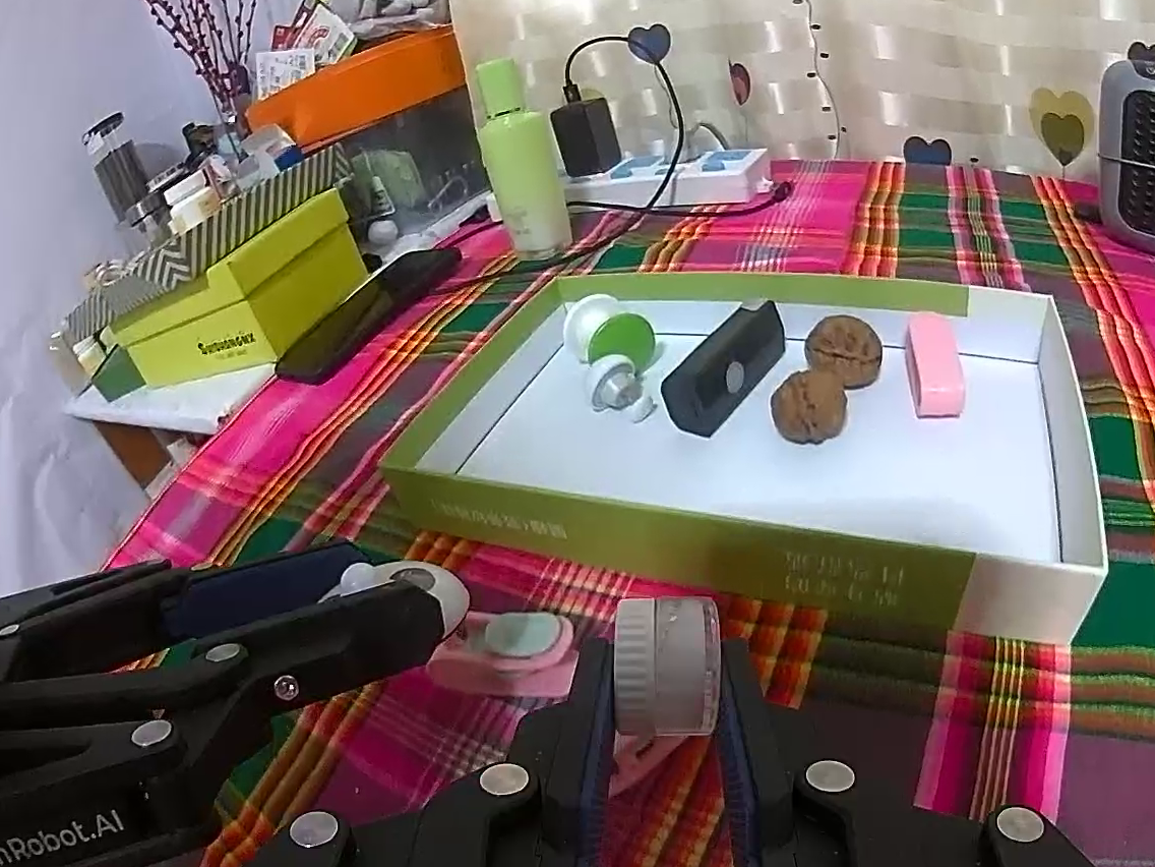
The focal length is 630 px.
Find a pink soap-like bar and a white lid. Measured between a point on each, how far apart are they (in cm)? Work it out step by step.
Pink soap-like bar: pixel (929, 334), depth ≈ 22.5 cm
White lid: pixel (664, 642), depth ≈ 10.7 cm
Gap in the image plane ≈ 14.0 cm
Depth gap = 22.5 - 10.7 = 11.8 cm
Total distance = √(gap in the image plane² + depth gap²) = √(14.0² + 11.8²) = 18.3 cm
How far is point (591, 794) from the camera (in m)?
0.078
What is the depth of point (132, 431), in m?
0.807
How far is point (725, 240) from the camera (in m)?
0.384
